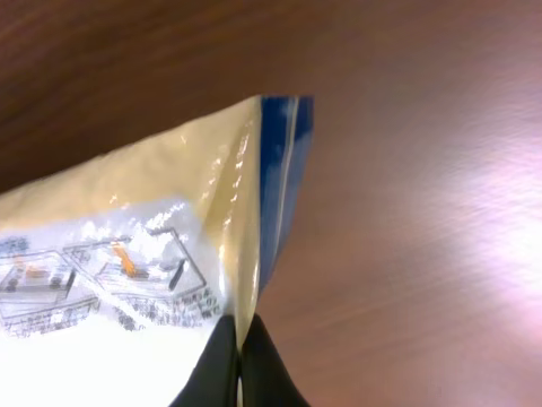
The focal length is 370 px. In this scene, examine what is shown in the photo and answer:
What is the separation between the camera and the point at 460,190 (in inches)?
6.59

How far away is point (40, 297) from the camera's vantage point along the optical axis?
154 millimetres

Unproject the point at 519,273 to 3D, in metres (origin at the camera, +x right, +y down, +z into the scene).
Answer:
(0.119, 0.033, 0.183)

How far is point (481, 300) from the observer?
7.35 inches

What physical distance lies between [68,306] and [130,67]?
0.107 metres

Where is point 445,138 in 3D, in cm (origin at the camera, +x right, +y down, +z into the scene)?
(7.3, -2.7, 16.0)

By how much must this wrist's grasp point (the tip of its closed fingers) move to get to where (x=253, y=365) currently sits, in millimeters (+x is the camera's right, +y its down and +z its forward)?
(5, -4, -27)

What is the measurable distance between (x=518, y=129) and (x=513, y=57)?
0.030m

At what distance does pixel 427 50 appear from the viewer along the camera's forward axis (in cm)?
14.8

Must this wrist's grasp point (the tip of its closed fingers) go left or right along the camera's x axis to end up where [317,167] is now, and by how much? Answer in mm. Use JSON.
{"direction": "right", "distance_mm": 28}

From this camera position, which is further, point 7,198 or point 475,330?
point 475,330

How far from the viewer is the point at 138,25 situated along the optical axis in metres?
0.135

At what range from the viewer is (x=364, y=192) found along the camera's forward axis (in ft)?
0.538

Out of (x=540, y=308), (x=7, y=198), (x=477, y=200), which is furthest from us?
(x=540, y=308)

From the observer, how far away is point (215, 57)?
14.1cm

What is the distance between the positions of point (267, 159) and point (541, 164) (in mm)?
120

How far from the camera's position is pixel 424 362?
0.643ft

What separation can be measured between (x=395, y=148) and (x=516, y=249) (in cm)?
7.9

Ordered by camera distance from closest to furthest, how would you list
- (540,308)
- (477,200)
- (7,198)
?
(7,198) → (477,200) → (540,308)

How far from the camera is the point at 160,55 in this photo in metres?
0.139

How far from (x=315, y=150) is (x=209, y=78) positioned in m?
0.052

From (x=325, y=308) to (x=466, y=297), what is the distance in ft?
0.228

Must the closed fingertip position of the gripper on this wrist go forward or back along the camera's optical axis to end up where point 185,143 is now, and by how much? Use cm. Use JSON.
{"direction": "forward", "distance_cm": 5.2}

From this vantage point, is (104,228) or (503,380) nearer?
(104,228)

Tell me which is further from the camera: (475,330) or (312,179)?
(475,330)

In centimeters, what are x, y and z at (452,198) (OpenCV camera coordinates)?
(8.0, -0.2, 16.8)

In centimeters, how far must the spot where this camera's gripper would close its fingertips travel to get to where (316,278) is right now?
8.6
